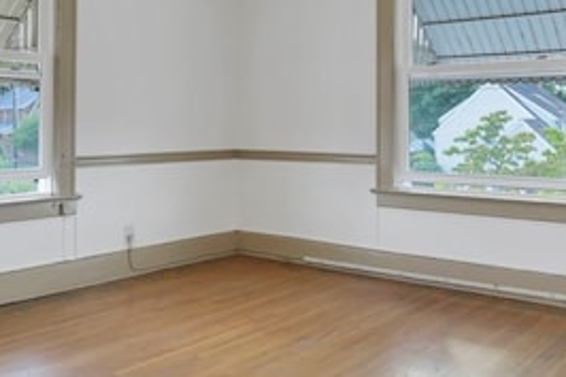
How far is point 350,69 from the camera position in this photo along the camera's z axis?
17.3 feet

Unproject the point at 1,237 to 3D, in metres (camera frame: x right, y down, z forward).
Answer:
(-1.84, 0.31, 4.34)

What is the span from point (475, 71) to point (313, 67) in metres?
1.38

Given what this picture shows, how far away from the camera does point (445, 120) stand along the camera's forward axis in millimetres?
4895

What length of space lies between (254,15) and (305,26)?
0.59 meters

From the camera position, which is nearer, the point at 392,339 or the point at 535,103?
the point at 392,339

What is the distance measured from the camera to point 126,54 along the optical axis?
5015 millimetres

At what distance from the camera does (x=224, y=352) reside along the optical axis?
11.5 ft

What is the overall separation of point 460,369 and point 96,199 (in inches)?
112

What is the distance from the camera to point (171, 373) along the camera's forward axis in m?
3.22

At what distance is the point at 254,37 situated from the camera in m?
5.87

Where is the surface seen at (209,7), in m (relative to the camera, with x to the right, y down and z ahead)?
(-0.64, -1.58, 5.68)

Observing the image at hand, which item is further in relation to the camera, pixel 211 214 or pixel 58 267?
pixel 211 214

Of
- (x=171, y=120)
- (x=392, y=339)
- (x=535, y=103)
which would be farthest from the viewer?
(x=171, y=120)

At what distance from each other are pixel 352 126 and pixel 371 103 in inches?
10.0

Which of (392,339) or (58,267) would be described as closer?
(392,339)

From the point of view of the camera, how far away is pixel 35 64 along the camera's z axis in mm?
4490

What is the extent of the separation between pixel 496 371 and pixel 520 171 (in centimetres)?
174

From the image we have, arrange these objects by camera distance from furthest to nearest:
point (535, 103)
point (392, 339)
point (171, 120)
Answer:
1. point (171, 120)
2. point (535, 103)
3. point (392, 339)

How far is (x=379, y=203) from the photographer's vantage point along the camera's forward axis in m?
5.16

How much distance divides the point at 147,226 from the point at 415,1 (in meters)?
2.71

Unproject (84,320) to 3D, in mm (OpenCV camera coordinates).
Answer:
(-1197, 781, 4049)

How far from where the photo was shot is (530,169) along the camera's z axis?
4.53 m
